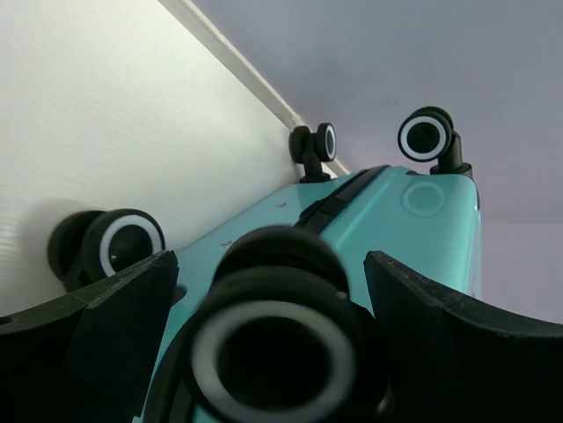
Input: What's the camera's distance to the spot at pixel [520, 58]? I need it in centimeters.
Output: around 34.5 cm
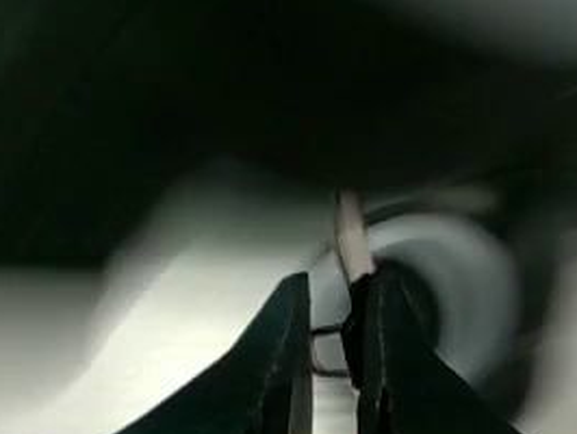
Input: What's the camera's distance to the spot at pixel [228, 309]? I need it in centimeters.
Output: around 27.6 cm
